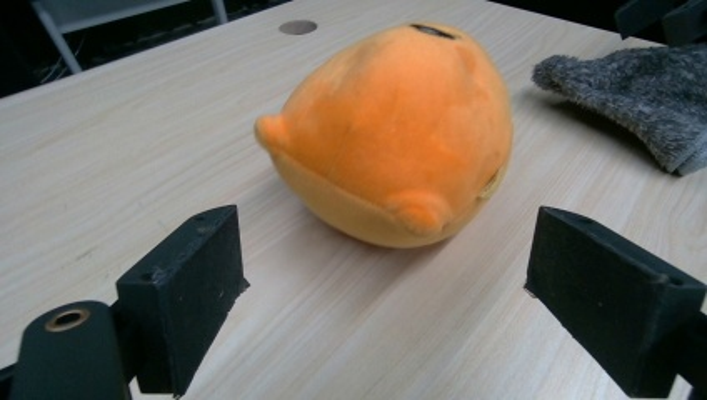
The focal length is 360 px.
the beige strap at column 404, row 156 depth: not in view
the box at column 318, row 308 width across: can't see any box
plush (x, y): column 392, row 134
